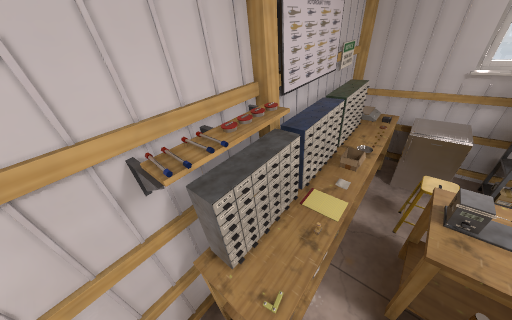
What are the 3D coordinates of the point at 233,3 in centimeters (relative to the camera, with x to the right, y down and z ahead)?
(-11.9, -82.9, 99.4)

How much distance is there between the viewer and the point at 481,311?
4.246 feet

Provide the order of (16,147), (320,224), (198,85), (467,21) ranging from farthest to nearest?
(467,21)
(320,224)
(198,85)
(16,147)

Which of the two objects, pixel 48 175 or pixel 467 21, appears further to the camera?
pixel 467 21

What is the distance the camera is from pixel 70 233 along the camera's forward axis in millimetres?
760

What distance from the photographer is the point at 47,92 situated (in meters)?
0.602

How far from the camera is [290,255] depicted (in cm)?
114.0

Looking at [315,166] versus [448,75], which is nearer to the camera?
[315,166]

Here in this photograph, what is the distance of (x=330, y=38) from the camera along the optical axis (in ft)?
6.016

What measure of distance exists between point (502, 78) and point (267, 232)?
3116mm

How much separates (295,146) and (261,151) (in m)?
0.258

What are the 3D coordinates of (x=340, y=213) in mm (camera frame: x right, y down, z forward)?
(607, 384, 1348)

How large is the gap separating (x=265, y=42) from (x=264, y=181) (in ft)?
2.671

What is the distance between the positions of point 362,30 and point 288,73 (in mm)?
1951

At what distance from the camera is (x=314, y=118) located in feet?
4.751

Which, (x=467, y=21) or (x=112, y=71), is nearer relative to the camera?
(x=112, y=71)

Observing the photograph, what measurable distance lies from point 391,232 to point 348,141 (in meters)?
1.153

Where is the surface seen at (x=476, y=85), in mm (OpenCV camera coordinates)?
(2620, -885, 2230)

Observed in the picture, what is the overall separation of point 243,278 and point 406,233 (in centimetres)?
208.0

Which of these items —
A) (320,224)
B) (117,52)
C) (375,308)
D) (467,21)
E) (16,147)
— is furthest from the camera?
(467,21)

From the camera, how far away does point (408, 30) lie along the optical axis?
7.787ft

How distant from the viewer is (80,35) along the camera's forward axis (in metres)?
0.620

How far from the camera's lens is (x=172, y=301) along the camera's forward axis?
1273mm
